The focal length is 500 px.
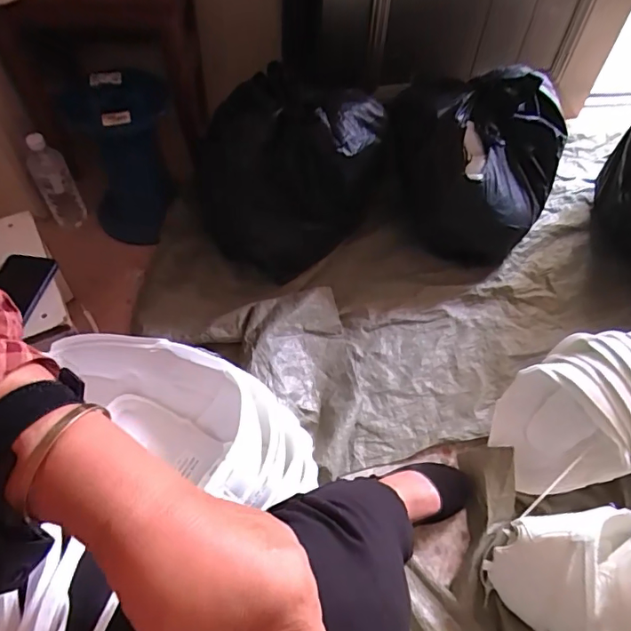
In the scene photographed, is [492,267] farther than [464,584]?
Yes

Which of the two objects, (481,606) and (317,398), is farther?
(317,398)

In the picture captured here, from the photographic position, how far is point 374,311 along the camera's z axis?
0.990 metres

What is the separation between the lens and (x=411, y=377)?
92.8 centimetres

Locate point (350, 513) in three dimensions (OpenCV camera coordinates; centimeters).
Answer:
(2.5, 14.3, 35.9)

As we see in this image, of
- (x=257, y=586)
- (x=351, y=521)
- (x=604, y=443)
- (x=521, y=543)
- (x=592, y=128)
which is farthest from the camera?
(x=592, y=128)

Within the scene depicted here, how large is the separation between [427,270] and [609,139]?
29.71 inches

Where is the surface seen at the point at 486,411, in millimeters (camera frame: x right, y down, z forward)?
(305, 172, 885)

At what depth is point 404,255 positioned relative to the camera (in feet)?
3.493

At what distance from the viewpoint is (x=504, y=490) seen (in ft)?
2.556

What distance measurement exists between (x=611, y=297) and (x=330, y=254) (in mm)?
611

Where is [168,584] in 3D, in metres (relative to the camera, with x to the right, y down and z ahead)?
(-0.063, 0.115, 0.212)

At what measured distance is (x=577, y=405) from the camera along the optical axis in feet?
2.641

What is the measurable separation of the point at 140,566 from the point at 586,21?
1.513 meters

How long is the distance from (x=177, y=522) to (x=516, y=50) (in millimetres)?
1360

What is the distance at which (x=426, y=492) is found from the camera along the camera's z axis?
738 millimetres

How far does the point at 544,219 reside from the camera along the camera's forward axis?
3.880 feet

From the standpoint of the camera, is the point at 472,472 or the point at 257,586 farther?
the point at 472,472

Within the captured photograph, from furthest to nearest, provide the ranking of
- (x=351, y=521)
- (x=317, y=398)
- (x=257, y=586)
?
(x=317, y=398) > (x=351, y=521) > (x=257, y=586)

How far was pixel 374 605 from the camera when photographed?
298mm

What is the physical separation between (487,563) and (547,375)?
0.311 meters

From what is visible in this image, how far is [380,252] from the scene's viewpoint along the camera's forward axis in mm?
1056

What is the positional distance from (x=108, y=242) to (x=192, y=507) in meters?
0.946
